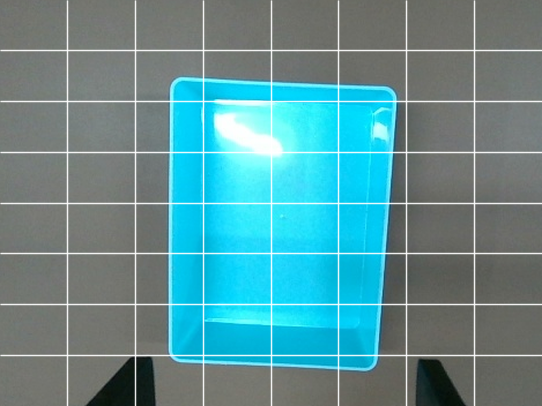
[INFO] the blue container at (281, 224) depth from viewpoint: 0.596 m
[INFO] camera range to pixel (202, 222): 0.604 m
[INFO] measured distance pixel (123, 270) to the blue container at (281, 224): 0.224 m
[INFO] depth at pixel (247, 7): 0.568 m
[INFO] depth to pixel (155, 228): 0.611 m
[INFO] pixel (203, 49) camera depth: 0.579 m
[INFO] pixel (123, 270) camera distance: 0.622 m
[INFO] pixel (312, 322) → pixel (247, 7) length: 0.419 m
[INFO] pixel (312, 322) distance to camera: 0.608 m
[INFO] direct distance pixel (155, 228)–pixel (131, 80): 0.192 m
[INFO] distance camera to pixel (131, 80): 0.592 m
